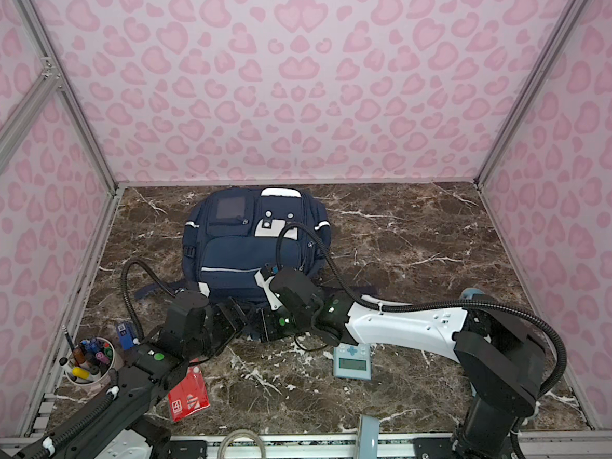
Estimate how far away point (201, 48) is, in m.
0.945
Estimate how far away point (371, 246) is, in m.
1.079
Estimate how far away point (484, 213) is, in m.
1.152
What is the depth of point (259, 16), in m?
0.897
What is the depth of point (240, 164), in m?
1.219
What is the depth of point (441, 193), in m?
1.203
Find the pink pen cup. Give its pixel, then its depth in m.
(85, 356), 0.744 m
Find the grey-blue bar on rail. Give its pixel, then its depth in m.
(369, 426), 0.756 m
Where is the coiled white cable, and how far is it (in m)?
(247, 432), 0.767 m
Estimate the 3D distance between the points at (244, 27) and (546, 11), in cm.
68.6
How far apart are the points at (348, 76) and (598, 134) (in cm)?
56.3
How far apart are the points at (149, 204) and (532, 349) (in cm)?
101.1
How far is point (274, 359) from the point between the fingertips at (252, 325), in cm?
10.8
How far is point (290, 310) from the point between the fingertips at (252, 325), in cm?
18.4
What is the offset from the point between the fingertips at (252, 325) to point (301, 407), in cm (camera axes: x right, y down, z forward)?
10.6, 16.4, -2.7
